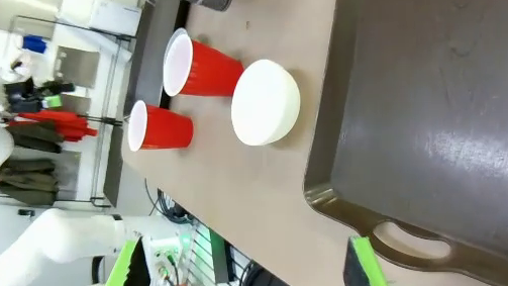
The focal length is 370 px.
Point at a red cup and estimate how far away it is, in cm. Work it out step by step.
Location: (197, 69)
Edges: (185, 93), (211, 48)
Size in the image = sqrt((211 - 185)^2 + (93 - 48)^2) = 52 px
Physical size ≈ 7.9 cm
Depth = focal length * physical size / size in the image = 370 * 7.9 / 52 = 56.2 cm
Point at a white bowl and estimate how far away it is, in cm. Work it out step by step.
Location: (267, 99)
Edges: (265, 60), (265, 144)
Size in the image = 144 - 60 = 84 px
Physical size ≈ 10.8 cm
Depth = focal length * physical size / size in the image = 370 * 10.8 / 84 = 47.6 cm
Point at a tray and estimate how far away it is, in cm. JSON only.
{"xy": [436, 139], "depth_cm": 30.7}
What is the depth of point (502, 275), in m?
0.22
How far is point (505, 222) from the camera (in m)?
0.24
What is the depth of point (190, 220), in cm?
96.3
